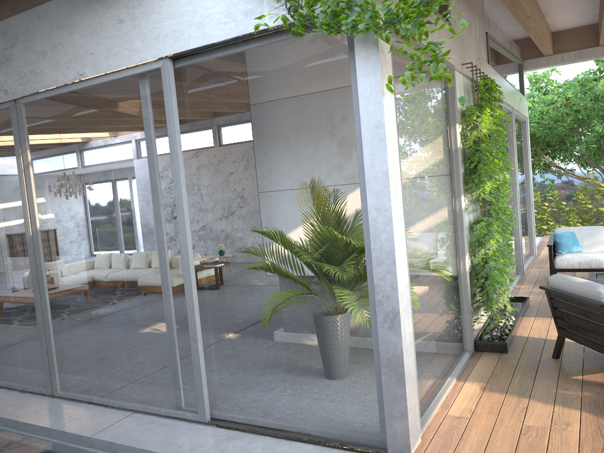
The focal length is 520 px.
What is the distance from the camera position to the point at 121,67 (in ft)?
13.1

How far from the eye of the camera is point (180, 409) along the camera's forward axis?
13.4 ft

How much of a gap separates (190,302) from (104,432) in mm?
1200

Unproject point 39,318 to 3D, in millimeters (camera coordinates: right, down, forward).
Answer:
(-2421, 852, 4829)

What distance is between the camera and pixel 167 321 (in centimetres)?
405

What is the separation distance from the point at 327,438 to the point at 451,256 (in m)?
1.88

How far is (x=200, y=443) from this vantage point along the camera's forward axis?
3659 mm

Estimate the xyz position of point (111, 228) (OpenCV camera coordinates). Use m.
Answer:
(-1.55, 0.02, 4.25)

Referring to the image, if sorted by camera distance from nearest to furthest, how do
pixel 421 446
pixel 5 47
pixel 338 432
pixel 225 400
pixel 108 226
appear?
pixel 421 446, pixel 338 432, pixel 225 400, pixel 108 226, pixel 5 47

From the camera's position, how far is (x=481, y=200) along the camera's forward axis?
16.2 feet

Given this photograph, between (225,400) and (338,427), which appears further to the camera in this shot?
(225,400)

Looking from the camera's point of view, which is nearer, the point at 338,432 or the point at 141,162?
the point at 338,432

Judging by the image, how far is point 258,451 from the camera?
3.46 m

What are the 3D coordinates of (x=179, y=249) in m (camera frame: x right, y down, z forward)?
(-0.92, 0.17, 3.92)

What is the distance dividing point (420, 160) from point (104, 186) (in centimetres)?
251

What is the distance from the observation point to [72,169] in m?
4.41

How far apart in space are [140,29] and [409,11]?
2.10 metres

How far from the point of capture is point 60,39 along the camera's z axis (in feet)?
14.1

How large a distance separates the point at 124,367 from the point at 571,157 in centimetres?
1745

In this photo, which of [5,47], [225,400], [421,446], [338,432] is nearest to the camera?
[421,446]

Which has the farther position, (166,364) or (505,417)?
(166,364)

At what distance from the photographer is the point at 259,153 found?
3590 millimetres

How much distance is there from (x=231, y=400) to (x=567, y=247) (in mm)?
5772
